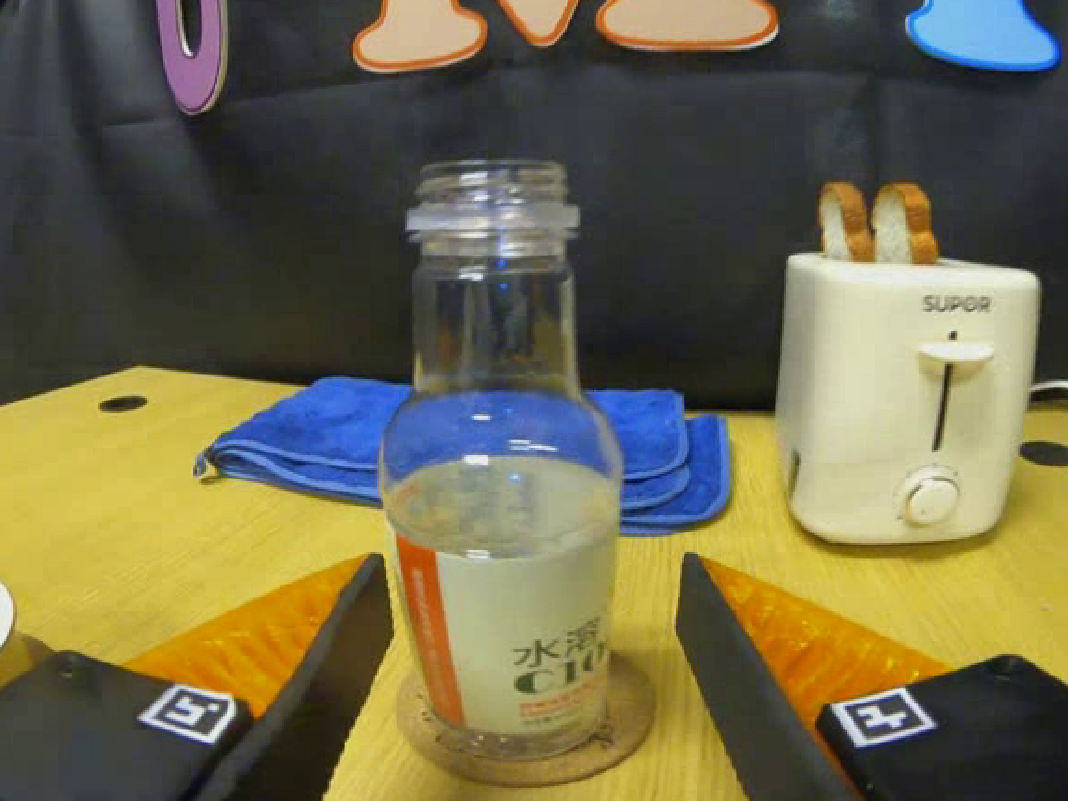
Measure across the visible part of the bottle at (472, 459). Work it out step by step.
Actual size: about 5.5 cm
Edge pixels: (379, 459), (619, 459)
Size in the image = 619 - 379 = 240 px
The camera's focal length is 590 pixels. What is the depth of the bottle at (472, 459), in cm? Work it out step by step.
Distance = focal length * actual size / size in the image = 590 * 5.5 / 240 = 13.5 cm
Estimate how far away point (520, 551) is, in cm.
12.0
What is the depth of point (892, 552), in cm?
26.3
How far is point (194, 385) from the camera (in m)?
0.61
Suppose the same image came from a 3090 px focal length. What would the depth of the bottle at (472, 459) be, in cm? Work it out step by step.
Distance = focal length * actual size / size in the image = 3090 * 5.5 / 240 = 70.8 cm
